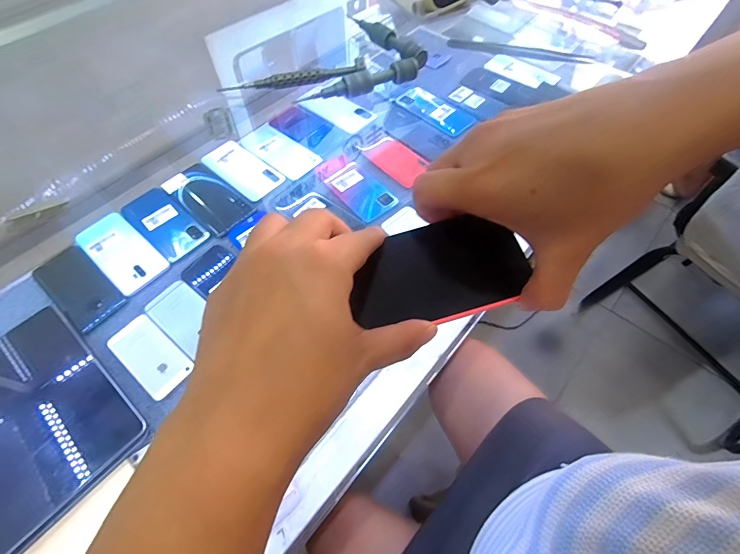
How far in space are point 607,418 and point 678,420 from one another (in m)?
0.182

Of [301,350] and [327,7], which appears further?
[327,7]

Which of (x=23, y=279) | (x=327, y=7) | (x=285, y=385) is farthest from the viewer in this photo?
(x=327, y=7)

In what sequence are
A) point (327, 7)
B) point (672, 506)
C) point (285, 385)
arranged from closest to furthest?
point (285, 385) < point (672, 506) < point (327, 7)

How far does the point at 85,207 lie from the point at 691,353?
1610mm

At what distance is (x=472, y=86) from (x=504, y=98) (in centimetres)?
7.4

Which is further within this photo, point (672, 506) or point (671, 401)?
point (671, 401)

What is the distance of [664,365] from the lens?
111.2 cm

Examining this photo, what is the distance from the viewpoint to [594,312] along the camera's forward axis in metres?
1.186

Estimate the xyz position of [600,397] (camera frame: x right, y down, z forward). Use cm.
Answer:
(70.2, 36.8, 108.9)

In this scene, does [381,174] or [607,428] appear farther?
[607,428]

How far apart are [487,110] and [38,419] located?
102.7 centimetres

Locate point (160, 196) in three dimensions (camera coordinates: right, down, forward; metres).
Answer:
(-0.361, -0.139, 0.616)

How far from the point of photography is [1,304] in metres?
0.520

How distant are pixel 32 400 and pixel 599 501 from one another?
0.869 metres

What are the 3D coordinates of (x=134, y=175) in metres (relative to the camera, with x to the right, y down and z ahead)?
(-0.432, -0.187, 0.657)

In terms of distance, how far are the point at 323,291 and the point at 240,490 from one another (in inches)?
2.76

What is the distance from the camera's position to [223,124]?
293 millimetres

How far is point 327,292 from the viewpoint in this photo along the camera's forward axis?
14.0 centimetres

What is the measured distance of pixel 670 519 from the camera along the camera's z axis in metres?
0.167

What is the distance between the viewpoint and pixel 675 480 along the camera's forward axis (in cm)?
18.6

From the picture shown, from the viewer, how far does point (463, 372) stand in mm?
595

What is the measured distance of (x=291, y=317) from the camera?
0.433 ft
